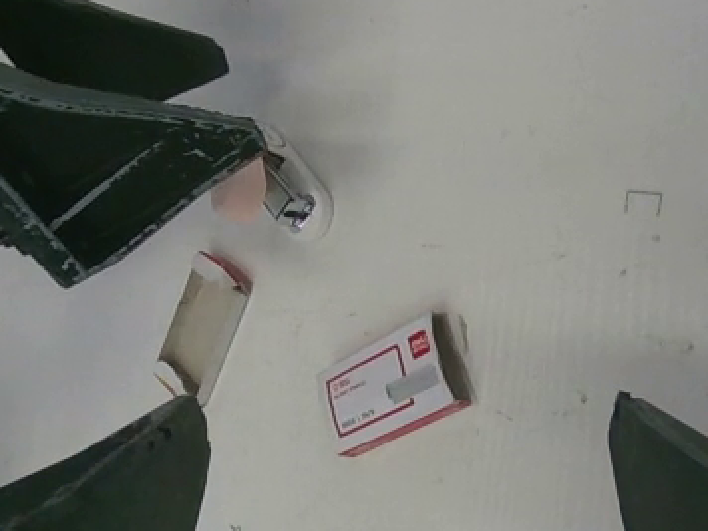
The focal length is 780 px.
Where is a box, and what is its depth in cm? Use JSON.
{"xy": [402, 384], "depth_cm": 31.5}
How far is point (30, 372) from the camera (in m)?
0.522
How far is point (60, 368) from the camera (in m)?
0.499
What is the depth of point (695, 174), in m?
0.260
